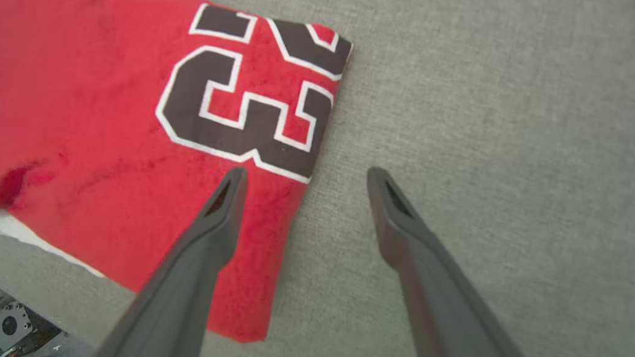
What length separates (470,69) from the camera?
154mm

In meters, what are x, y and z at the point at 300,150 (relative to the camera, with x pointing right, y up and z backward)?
(-0.008, 0.013, -0.131)

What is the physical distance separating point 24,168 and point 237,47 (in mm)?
120

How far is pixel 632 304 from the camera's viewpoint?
0.14 meters

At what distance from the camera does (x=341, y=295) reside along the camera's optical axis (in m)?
0.16

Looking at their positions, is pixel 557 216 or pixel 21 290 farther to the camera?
pixel 21 290

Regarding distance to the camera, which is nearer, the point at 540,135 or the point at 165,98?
the point at 165,98

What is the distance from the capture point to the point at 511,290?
0.15m

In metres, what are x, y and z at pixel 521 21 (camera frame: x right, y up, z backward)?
(0.108, 0.083, -0.156)

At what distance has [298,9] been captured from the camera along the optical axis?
0.16 metres

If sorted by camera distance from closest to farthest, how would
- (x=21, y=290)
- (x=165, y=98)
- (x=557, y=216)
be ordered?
(x=165, y=98) → (x=557, y=216) → (x=21, y=290)

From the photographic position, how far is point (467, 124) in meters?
0.15

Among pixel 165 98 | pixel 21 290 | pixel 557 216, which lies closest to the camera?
pixel 165 98

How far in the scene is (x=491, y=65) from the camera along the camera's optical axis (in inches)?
6.06

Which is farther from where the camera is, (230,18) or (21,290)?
(21,290)

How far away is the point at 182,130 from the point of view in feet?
0.41

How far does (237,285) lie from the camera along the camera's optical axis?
0.443 ft

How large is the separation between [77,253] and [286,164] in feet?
0.36

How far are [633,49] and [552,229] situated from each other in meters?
0.11

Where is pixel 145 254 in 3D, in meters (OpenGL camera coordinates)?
(-0.078, -0.034, -0.134)

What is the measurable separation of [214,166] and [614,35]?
214 millimetres

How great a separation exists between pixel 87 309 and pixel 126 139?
0.386 feet

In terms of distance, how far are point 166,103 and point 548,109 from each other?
18.1 centimetres
